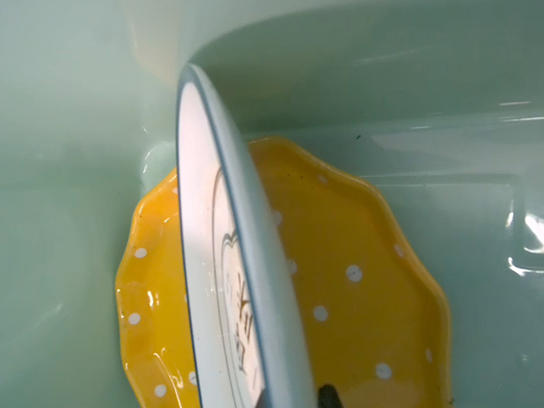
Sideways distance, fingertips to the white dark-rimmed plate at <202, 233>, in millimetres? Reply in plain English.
Approximately 40 millimeters left.

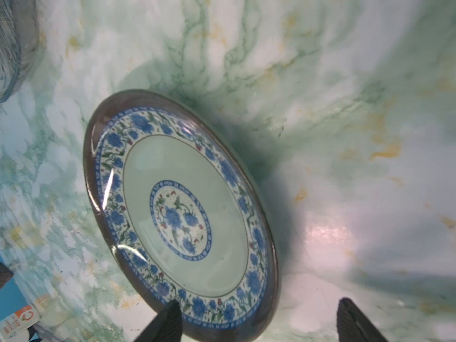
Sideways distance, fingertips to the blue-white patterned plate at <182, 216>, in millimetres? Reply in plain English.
Approximately 45 millimeters left.

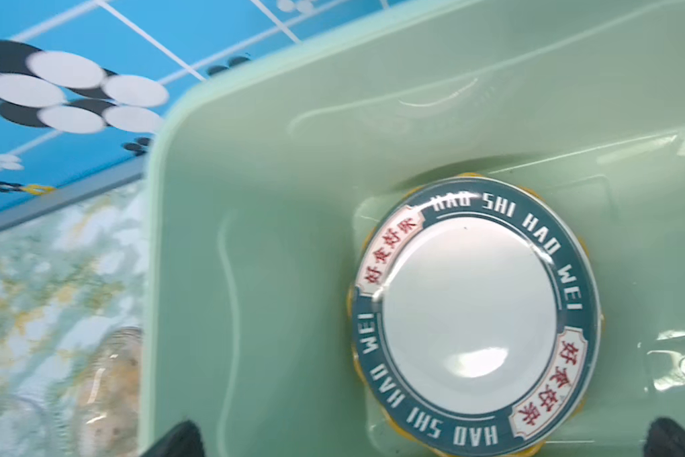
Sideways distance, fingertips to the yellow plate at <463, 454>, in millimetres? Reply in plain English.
Approximately 34 millimeters right.

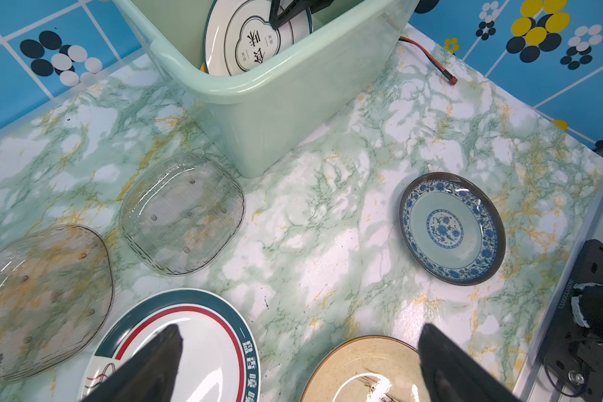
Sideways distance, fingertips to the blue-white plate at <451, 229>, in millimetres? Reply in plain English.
Approximately 228 millimeters right.

